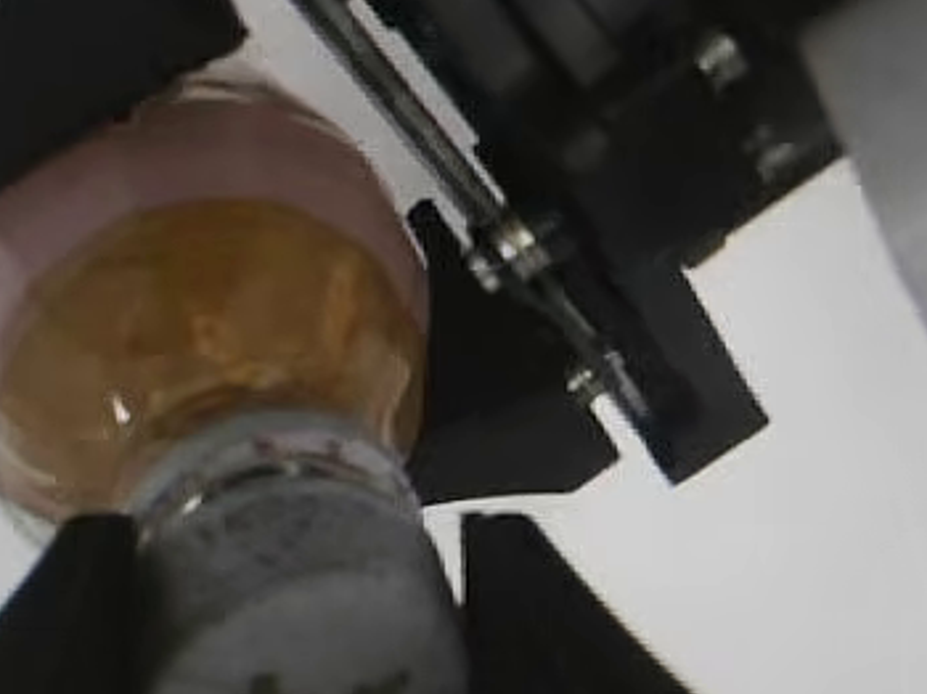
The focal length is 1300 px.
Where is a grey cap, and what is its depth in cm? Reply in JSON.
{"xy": [305, 668], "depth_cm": 10.5}
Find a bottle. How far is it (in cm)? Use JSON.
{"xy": [170, 332], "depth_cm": 13.1}
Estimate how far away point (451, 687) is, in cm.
10.9
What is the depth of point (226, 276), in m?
0.134
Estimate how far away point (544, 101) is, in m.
0.130
